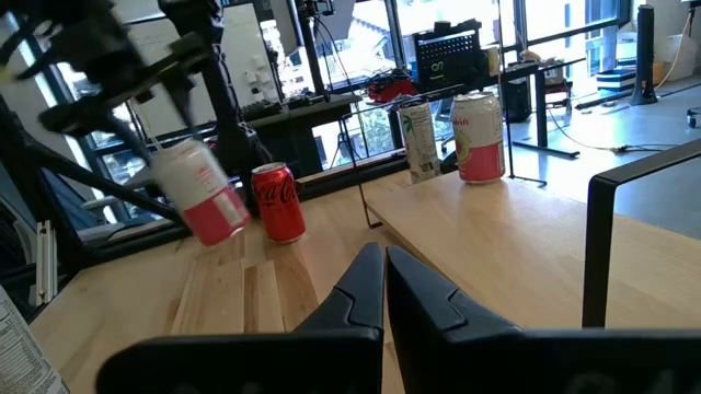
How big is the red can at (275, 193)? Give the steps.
Real size ~ 12.7 cm
Edges: (268, 165), (288, 242)
Apparent size = sqrt((288 - 268)**2 + (242 - 165)**2) = 80 px
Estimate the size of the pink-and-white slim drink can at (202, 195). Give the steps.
Real size ~ 11.3 cm
Edges: (171, 148), (229, 235)
Apparent size = sqrt((229 - 171)**2 + (235 - 148)**2) = 105 px
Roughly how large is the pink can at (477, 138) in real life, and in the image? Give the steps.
Real size ~ 12.2 cm
Edges: (474, 93), (481, 181)
Apparent size = sqrt((481 - 474)**2 + (181 - 93)**2) = 88 px
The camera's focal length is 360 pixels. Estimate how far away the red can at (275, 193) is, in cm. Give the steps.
Depth = focal length * real size / apparent size = 360 * 12.7 / 80 = 57.1 cm
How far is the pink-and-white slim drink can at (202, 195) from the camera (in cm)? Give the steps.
Depth = focal length * real size / apparent size = 360 * 11.3 / 105 = 38.7 cm
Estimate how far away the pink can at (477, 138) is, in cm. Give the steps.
Depth = focal length * real size / apparent size = 360 * 12.2 / 88 = 49.9 cm
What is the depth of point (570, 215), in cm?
38.6
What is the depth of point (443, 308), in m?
0.07
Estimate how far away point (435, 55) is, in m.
2.31
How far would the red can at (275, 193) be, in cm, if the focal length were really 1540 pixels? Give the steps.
Depth = focal length * real size / apparent size = 1540 * 12.7 / 80 = 244.5 cm
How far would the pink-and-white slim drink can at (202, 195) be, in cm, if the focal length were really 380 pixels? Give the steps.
Depth = focal length * real size / apparent size = 380 * 11.3 / 105 = 40.9 cm
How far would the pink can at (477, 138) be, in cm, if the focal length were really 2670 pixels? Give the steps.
Depth = focal length * real size / apparent size = 2670 * 12.2 / 88 = 370.2 cm
